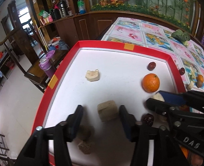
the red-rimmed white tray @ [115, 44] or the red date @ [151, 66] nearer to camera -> The red date is the nearer one.
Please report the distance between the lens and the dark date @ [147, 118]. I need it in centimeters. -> I'd say 10 cm.
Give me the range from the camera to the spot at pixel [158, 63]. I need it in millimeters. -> Its depth is about 185 mm.
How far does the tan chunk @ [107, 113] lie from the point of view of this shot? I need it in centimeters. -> Approximately 10 cm.
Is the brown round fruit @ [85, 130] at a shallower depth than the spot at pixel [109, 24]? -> Yes
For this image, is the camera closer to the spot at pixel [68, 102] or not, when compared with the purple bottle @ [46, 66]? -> Yes
